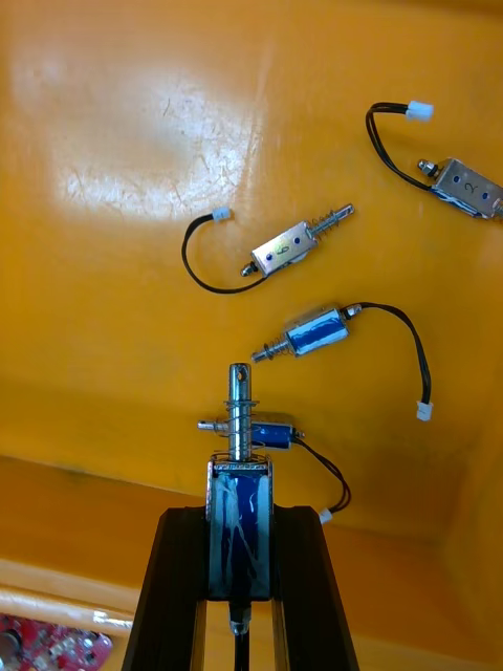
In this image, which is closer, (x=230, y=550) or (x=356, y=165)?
(x=230, y=550)

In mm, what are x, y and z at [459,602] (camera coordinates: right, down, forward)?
(112, 142, 209)

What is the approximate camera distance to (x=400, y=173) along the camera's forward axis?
0.632 ft

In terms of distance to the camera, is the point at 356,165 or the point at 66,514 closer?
the point at 356,165

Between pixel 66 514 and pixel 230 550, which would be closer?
pixel 230 550

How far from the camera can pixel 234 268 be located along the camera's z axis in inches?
8.39

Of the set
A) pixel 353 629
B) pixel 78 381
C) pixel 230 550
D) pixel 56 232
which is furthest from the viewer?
pixel 78 381

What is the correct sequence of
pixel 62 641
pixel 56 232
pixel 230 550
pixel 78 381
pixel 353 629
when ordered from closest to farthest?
pixel 230 550, pixel 353 629, pixel 56 232, pixel 78 381, pixel 62 641

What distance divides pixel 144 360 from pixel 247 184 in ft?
0.359

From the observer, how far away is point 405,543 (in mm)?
241

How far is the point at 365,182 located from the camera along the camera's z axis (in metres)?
0.198

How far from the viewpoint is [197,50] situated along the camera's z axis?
7.49 inches

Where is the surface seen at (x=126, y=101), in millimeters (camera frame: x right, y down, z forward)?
(-56, -109, 198)

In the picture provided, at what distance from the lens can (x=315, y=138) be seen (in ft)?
0.640

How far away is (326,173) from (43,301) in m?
0.164

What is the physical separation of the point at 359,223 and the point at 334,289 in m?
0.035

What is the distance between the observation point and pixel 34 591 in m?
0.194

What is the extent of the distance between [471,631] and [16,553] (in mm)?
221

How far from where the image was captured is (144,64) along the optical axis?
19.3cm

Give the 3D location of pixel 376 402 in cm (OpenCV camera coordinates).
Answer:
(7.4, 4.2, 22.5)

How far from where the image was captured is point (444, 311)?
21.0 centimetres

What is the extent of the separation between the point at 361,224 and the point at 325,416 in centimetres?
10.5

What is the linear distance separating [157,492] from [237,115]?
0.213 metres
